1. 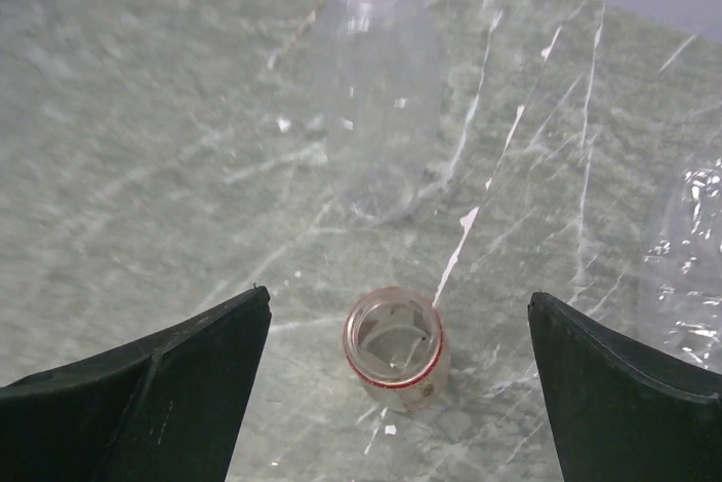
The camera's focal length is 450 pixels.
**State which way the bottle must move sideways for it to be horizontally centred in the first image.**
left

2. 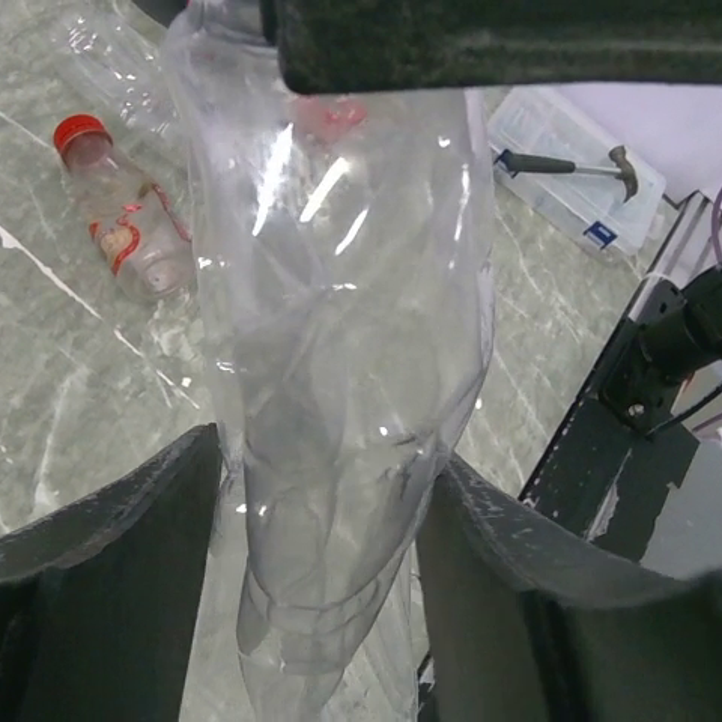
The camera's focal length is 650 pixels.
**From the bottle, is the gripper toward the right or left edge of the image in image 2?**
right

